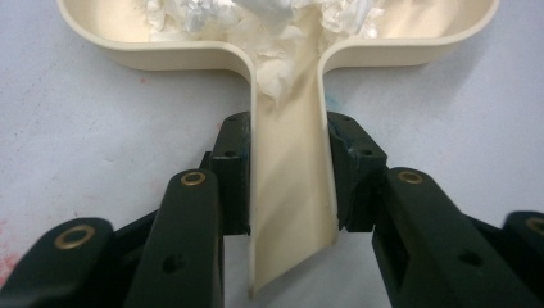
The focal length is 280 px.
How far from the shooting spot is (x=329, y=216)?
0.091 metres

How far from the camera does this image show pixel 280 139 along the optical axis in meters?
0.103

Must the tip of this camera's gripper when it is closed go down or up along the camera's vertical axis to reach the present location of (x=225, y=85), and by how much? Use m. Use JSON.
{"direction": "up", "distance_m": 0.026}

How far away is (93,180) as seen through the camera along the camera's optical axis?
0.115 m

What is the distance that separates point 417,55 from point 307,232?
0.079m

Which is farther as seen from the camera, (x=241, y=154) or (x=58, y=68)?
(x=58, y=68)

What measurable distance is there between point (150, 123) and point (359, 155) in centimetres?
8.9

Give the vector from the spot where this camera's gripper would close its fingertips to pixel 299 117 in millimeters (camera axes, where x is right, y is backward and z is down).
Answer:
(6, 3, -9)

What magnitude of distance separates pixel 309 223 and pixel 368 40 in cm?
6.8

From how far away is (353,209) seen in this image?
7.9 centimetres

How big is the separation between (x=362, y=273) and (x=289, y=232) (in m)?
0.040

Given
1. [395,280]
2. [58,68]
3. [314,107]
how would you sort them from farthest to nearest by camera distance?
[58,68]
[314,107]
[395,280]

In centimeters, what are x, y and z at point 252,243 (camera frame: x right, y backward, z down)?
(-0.6, -8.8, 2.8)

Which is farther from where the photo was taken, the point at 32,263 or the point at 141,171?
the point at 141,171

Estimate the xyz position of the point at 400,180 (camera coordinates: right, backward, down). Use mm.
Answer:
(34, -74, 7)

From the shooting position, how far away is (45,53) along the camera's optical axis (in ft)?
0.413

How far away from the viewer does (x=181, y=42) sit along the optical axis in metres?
0.095

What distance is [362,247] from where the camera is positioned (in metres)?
0.111

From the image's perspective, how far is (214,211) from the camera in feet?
0.209

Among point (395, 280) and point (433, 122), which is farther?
point (433, 122)

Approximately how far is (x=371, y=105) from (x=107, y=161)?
11.6cm

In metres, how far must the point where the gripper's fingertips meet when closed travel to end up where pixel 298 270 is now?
0.051

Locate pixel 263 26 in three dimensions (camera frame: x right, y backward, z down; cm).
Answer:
(-0.3, -10.3, -4.8)

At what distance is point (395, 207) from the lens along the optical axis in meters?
0.067

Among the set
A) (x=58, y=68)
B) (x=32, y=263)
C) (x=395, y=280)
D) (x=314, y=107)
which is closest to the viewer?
(x=32, y=263)

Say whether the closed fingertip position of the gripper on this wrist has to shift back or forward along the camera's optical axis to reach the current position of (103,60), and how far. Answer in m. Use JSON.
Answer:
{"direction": "forward", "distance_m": 0.018}

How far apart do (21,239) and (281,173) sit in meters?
0.107
